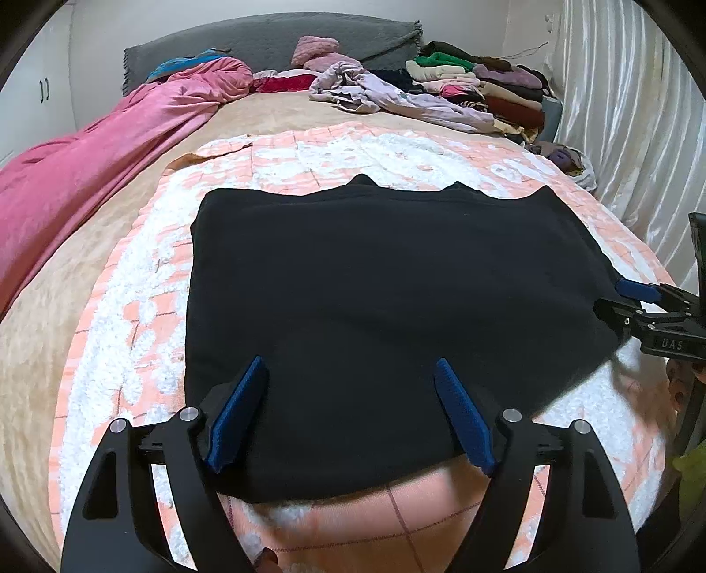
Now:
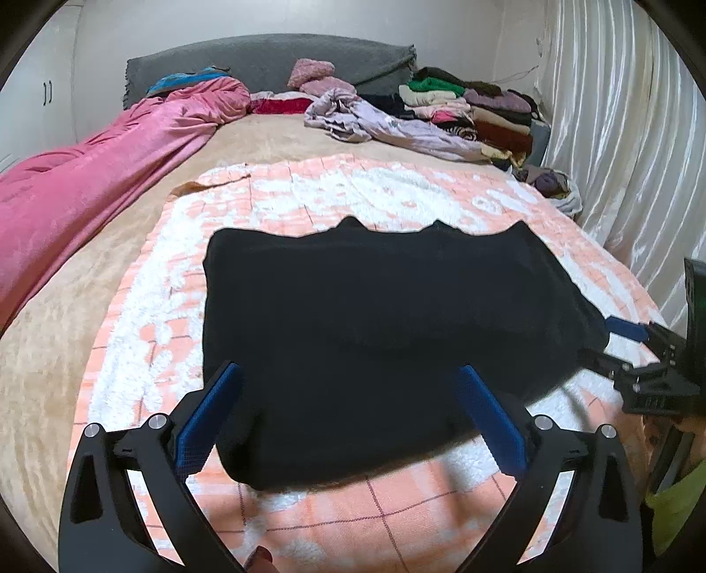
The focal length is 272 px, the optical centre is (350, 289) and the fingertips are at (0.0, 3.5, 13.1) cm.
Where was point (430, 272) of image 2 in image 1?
[455, 234]
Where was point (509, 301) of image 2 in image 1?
[543, 270]
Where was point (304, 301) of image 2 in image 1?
[308, 264]
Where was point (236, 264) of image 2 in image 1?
[228, 226]
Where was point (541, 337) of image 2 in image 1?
[575, 312]
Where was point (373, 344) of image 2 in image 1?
[393, 316]
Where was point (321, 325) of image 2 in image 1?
[329, 293]
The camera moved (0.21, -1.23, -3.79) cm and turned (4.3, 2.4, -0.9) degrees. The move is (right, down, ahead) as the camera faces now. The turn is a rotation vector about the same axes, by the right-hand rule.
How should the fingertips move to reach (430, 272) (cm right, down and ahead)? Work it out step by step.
Same point in image 1: (455, 234)
Lens distortion: too large to triangulate
Depth ≈ 26.1 cm
Right of the camera ≈ 7.9 cm
Down from the camera ≈ -1.7 cm
Offset = (right, down, depth) − fingertips = (7.9, -1.7, 26.1) − (0.0, 3.5, 13.1) = (7.9, -5.2, 13.0) cm
Between the fingers? no
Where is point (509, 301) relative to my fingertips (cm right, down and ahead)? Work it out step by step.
Same point in image 1: (543, 270)
Lens distortion: too large to triangulate
Depth ≈ 24.8 cm
Right of the camera ≈ 16.6 cm
Down from the camera ≈ 1.2 cm
Offset = (right, down, depth) − fingertips = (16.6, 1.2, 24.8) − (0.0, 3.5, 13.1) = (16.6, -2.3, 11.7) cm
Between the fingers? no
